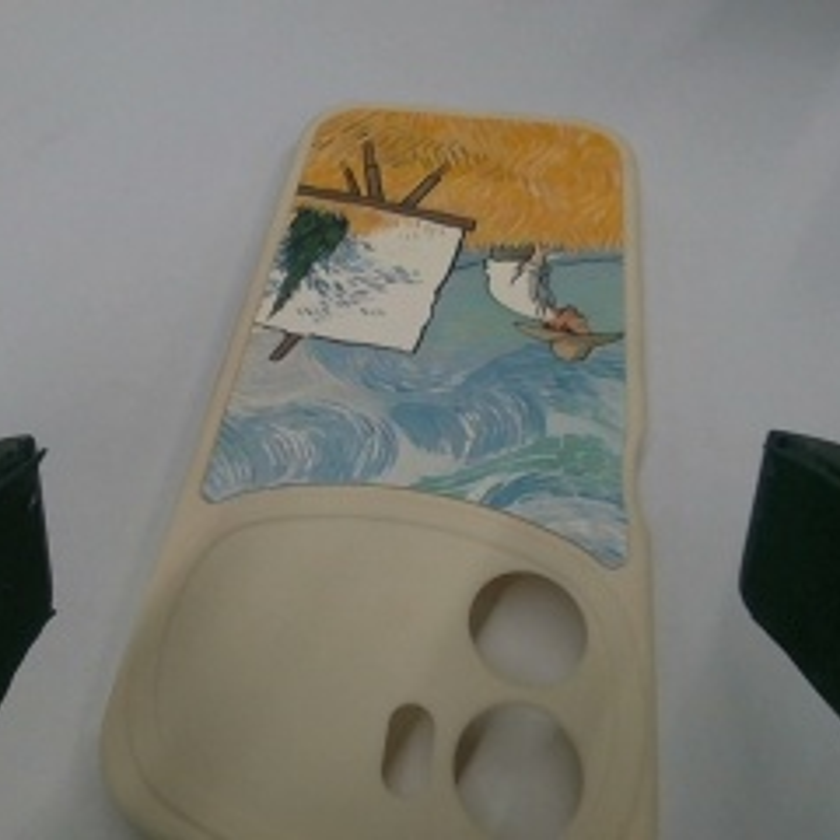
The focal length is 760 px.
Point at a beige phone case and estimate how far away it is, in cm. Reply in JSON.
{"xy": [386, 684], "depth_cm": 11.6}
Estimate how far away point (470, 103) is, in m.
0.208
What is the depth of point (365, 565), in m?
0.128
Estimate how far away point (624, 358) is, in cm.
14.7
